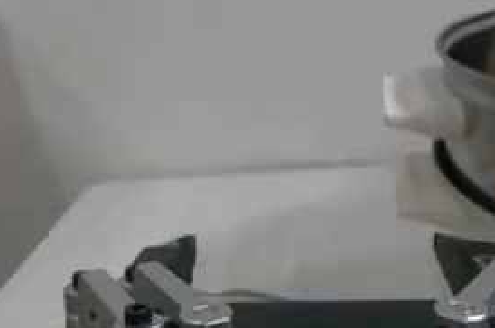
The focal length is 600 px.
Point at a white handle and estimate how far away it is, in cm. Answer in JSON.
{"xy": [421, 103], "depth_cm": 33.8}
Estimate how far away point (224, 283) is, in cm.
51.9
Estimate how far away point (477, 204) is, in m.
0.318
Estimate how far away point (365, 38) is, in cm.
68.4
